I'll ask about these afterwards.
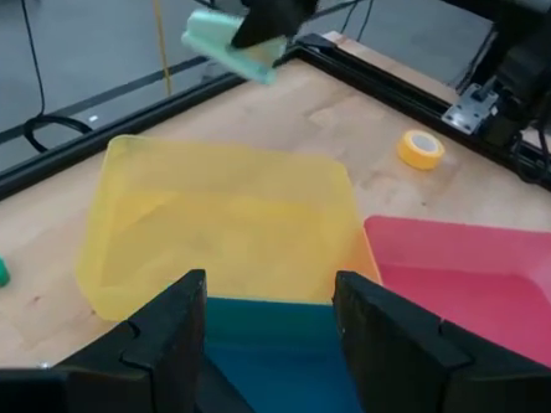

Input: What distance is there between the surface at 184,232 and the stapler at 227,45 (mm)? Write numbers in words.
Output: Two hundred seventeen millimetres
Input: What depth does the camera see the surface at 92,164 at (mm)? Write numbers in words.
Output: Four hundred fifty-four millimetres
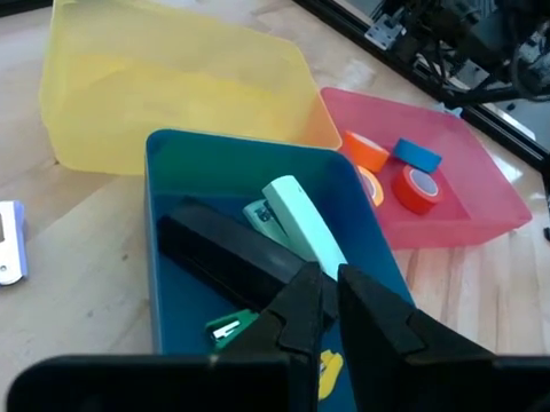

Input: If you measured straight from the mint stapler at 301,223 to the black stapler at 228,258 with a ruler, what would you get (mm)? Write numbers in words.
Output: Seventy millimetres
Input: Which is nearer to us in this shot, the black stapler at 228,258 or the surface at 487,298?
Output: The black stapler at 228,258
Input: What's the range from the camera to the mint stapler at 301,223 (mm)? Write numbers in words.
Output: Three hundred three millimetres
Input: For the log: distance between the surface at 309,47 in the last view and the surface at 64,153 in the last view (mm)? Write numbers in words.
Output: Four hundred fifty-five millimetres
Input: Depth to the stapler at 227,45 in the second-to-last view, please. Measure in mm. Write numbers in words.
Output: Four hundred fifty-four millimetres
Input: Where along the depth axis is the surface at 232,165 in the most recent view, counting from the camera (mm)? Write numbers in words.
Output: Three hundred twenty-seven millimetres
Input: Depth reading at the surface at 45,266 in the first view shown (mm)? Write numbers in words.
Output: Three hundred fifty-three millimetres
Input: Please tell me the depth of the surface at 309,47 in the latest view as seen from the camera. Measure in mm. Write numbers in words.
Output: Six hundred twenty-one millimetres
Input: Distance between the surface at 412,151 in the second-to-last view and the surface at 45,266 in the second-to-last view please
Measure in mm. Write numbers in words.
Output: Four hundred ninety-four millimetres
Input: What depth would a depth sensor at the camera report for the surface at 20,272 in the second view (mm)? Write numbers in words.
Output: Two hundred thirty-nine millimetres
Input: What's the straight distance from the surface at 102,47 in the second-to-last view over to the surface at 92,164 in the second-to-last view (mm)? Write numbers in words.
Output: Two thousand one hundred seven millimetres
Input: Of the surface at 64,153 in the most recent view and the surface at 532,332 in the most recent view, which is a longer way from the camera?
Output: The surface at 532,332 in the most recent view
